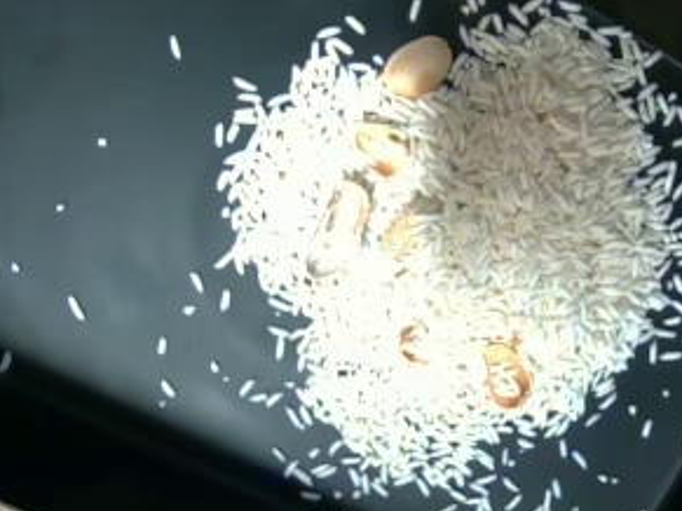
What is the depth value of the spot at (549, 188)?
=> about 20.6 centimetres
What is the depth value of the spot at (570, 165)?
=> about 20.5 centimetres
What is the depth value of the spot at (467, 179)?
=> about 20.8 centimetres
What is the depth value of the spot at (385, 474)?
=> about 22.4 centimetres
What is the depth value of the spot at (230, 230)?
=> about 21.8 centimetres
